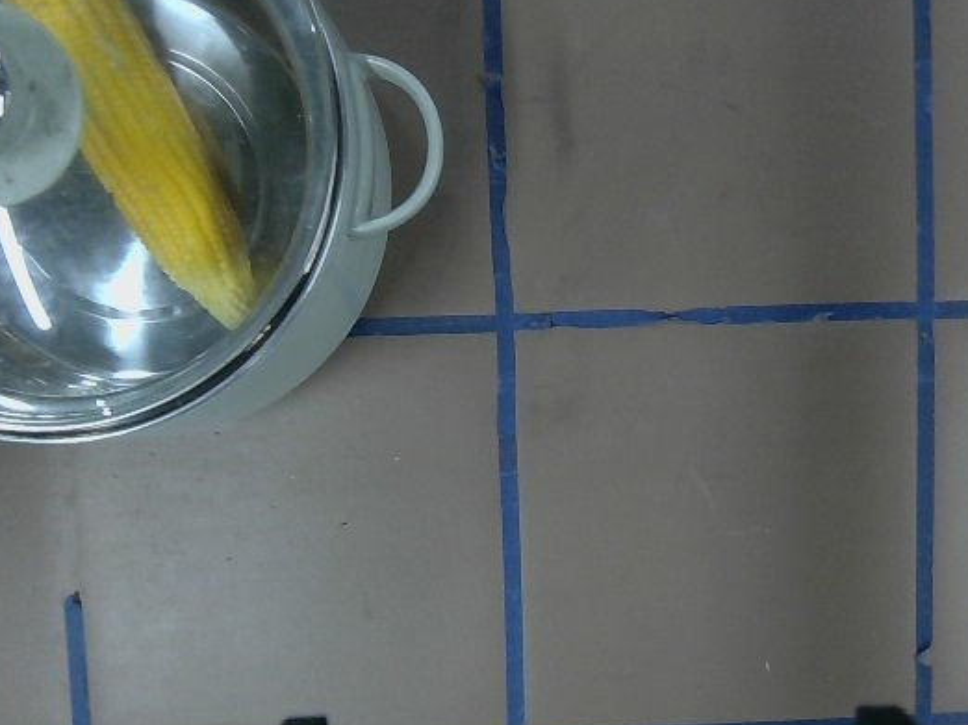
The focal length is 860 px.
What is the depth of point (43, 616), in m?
0.480
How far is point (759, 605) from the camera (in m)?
0.491
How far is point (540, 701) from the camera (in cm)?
49.1
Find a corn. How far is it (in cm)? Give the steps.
Location: (141, 141)
Opposite edges: (92, 166), (187, 116)
Span in the image = sqrt((187 - 92)^2 + (166 - 116)^2) = 107 px
True span ≈ 4.7 cm
Distance from the camera = focal length * true span / span in the image = 860 * 4.7 / 107 = 37.8 cm
